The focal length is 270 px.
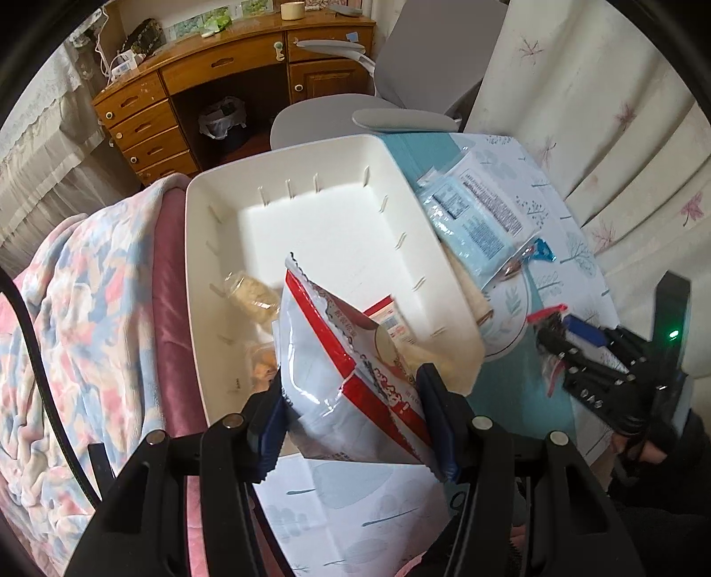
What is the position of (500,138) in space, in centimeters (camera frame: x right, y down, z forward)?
(32.3, -36.1, 46.4)

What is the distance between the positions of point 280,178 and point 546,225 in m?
0.446

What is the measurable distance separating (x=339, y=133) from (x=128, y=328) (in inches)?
28.46

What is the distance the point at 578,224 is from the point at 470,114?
13.76 inches

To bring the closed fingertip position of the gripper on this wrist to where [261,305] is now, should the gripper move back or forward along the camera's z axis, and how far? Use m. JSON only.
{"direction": "forward", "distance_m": 0.115}

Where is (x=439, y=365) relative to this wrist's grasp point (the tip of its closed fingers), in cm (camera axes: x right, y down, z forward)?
(7.5, 2.1, 9.8)

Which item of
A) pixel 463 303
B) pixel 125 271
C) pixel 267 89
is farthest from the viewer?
pixel 267 89

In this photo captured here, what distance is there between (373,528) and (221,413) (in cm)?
21.3

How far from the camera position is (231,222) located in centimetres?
34.1

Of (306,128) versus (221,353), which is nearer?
(221,353)

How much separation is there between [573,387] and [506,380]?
0.156 meters

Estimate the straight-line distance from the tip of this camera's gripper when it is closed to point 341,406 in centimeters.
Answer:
4.8

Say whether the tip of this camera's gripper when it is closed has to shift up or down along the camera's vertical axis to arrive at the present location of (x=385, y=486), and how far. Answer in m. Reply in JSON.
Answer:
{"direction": "down", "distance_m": 0.169}

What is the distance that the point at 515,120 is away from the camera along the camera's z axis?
42.9cm

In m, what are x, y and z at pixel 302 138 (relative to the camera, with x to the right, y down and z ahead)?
(-0.149, -0.468, 0.677)

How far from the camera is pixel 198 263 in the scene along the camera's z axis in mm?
258

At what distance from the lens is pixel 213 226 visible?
1.052 ft

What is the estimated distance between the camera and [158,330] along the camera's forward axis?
1.384 ft

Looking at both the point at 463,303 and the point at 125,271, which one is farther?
the point at 125,271

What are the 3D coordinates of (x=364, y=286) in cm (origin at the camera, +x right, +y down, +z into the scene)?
(1.2, -1.7, 32.3)

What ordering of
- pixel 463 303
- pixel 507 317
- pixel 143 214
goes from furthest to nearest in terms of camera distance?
pixel 143 214 → pixel 507 317 → pixel 463 303

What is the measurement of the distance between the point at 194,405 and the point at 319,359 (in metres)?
0.489

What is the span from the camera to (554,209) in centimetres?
40.8

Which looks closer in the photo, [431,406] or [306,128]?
[431,406]

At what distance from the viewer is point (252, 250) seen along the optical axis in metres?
0.330

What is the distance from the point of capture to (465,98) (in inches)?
18.10

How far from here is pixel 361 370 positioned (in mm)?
83
